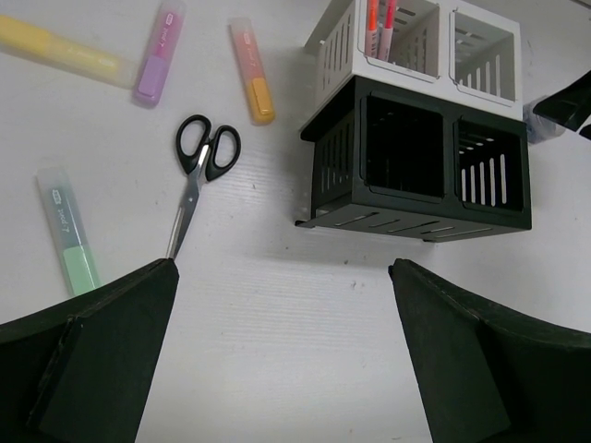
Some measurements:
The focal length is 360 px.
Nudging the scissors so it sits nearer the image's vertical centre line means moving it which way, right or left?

right

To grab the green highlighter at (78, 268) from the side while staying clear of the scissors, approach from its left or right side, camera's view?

left

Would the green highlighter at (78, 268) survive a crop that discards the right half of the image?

yes

